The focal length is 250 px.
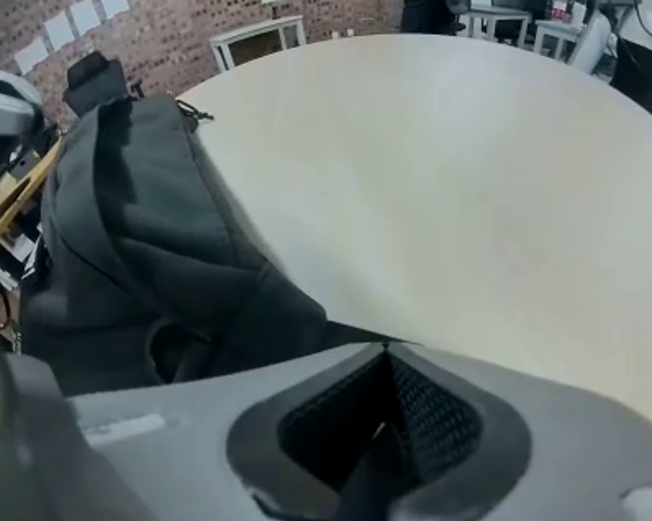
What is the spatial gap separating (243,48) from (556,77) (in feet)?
9.900

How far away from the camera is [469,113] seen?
0.219m

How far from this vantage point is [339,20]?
2288 mm

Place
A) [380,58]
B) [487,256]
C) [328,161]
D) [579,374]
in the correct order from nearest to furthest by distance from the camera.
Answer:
[579,374]
[487,256]
[328,161]
[380,58]

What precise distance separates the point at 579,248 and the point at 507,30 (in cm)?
396.2

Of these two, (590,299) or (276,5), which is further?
(276,5)

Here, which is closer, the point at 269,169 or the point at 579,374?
the point at 579,374

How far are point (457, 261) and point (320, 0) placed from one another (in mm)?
3566

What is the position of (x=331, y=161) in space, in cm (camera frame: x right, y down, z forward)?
(0.3, -9.0, 21.7)

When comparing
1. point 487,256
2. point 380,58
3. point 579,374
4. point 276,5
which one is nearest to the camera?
point 579,374

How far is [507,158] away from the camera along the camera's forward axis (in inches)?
6.67

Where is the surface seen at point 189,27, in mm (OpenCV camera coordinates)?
(-1487, -2132, 1711)

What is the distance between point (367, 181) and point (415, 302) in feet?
0.357

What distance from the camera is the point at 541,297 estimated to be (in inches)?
4.22

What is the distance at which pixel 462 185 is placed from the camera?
0.165 m

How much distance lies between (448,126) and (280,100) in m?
0.256

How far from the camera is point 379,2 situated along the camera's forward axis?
2.245 m

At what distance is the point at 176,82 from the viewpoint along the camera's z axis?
2.042m

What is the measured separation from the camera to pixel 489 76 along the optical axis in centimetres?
27.1

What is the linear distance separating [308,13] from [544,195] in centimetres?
344.8

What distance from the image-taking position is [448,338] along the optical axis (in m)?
0.114

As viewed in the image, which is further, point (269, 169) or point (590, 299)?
point (269, 169)

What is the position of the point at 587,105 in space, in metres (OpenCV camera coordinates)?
(0.371, -0.217, 0.186)
